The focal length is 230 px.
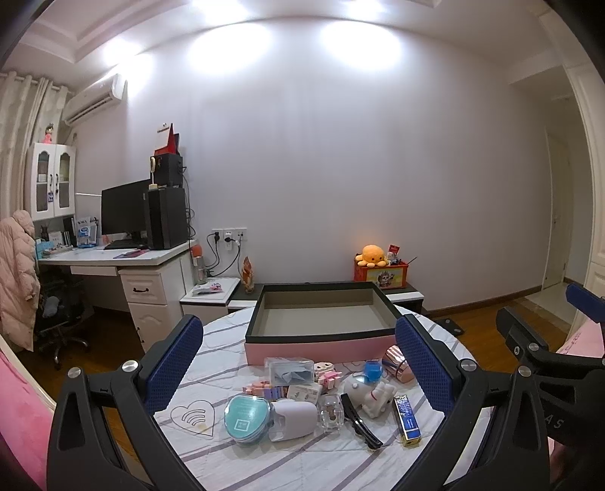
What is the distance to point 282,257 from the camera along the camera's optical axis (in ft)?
5.18

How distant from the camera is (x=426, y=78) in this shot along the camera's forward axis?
131.4cm

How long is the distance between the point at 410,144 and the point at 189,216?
1.67 metres

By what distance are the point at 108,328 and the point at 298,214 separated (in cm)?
195.4

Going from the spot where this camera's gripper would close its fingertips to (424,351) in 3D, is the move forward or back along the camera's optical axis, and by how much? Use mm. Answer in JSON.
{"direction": "back", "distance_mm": 56}

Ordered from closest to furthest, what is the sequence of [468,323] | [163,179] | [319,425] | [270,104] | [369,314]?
[319,425]
[369,314]
[163,179]
[270,104]
[468,323]

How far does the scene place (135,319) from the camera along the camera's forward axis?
1.09m

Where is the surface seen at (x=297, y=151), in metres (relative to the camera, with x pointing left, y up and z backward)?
(-0.002, 0.644, -1.447)

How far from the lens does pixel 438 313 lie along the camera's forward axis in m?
1.69

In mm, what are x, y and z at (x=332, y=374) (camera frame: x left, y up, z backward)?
(-53, -183, -301)

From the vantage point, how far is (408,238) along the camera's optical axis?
1.57 meters

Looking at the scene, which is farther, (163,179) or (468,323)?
(468,323)

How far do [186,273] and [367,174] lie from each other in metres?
1.35

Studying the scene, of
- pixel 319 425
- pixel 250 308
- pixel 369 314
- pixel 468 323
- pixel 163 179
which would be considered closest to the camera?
pixel 319 425

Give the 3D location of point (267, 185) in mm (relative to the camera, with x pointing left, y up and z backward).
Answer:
(195, 418, -1488)

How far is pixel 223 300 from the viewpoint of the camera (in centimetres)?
124.9

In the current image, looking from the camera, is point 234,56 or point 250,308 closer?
point 250,308

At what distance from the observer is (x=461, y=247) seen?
159.3 cm

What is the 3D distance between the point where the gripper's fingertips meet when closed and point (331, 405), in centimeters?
19.5

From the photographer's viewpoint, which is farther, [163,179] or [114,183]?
[114,183]

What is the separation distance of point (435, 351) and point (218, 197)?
158.8 cm

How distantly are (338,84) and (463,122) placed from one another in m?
1.13

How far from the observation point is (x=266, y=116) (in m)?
1.40

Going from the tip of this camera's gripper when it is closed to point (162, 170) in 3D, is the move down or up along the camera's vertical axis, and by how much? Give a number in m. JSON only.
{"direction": "up", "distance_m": 0.503}

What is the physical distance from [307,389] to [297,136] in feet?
4.90

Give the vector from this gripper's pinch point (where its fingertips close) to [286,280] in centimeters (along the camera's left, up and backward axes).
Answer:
(7.1, -18.3, -147.9)

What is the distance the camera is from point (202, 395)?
0.27 m
